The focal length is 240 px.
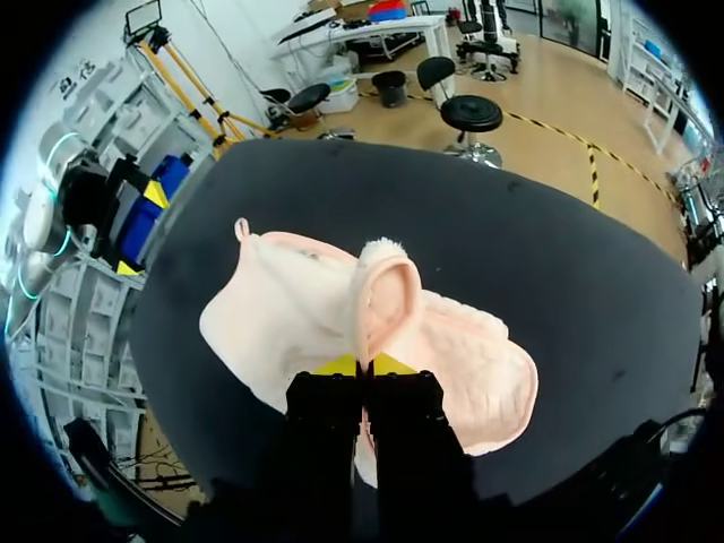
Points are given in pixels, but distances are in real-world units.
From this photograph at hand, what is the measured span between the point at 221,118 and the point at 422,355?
2017 mm

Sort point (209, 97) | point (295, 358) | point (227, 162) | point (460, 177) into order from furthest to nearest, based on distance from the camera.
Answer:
1. point (209, 97)
2. point (227, 162)
3. point (460, 177)
4. point (295, 358)

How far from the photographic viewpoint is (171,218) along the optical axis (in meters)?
1.380

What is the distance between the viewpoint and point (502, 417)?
132 mm

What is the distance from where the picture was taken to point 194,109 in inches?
37.22

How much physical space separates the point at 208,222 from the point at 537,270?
56.5 cm

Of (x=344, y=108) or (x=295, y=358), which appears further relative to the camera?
(x=344, y=108)

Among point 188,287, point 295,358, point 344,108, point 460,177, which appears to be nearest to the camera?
point 295,358

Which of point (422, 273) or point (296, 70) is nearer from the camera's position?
point (422, 273)

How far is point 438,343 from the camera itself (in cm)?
16.4

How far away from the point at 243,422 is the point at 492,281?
0.342m

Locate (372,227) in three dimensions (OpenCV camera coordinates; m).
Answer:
(0.007, -0.047, 0.280)

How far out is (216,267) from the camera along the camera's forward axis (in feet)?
1.149

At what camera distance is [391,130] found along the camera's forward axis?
4.936 ft

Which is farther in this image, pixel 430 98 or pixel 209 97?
pixel 430 98

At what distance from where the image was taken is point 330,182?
1.098ft

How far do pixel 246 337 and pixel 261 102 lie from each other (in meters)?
2.479

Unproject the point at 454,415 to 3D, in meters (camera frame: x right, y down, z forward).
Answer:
(0.064, 0.109, 0.142)

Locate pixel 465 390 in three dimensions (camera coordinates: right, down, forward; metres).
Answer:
(0.072, 0.090, 0.148)

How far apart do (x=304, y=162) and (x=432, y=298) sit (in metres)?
0.324

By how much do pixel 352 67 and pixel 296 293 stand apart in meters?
2.889

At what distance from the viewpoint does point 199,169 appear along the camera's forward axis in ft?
4.737

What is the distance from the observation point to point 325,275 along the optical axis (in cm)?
20.6
